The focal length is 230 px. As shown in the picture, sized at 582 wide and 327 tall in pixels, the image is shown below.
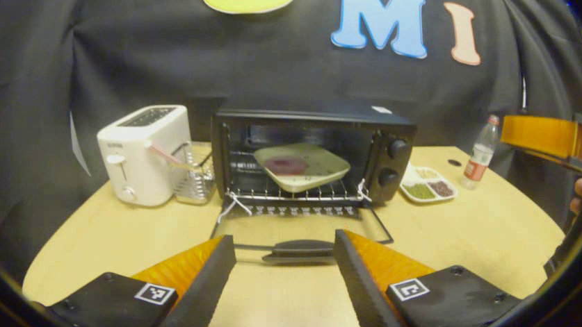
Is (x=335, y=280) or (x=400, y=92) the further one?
(x=400, y=92)

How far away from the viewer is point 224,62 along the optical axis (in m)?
0.556

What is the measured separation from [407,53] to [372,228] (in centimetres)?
62.4

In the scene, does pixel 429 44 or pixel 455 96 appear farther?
pixel 455 96

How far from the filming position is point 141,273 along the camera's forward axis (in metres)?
0.081

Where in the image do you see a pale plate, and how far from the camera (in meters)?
(301,166), 0.435 meters

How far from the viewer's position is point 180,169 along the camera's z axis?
401 millimetres

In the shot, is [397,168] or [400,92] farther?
[400,92]

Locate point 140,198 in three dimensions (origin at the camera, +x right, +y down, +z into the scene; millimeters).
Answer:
(-301, 92, 371)

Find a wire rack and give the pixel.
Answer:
(194, 178)

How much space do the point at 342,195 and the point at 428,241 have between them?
8.21 inches

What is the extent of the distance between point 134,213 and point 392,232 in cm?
50.5

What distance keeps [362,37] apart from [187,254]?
28.28 inches

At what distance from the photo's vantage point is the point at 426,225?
378mm

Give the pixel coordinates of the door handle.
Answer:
(299, 250)

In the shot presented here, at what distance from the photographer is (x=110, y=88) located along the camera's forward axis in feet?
1.759

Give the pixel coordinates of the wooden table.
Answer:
[472, 237]

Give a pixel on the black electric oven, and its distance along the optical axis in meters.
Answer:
(311,123), 0.336 meters

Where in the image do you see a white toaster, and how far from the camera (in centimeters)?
[142,154], 32.5 centimeters

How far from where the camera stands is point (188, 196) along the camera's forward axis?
1.358 ft

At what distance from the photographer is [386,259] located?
10.4 cm

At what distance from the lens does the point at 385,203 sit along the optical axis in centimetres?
45.4

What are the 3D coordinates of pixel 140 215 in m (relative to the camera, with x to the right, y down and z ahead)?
(-0.297, 0.131, 0.364)
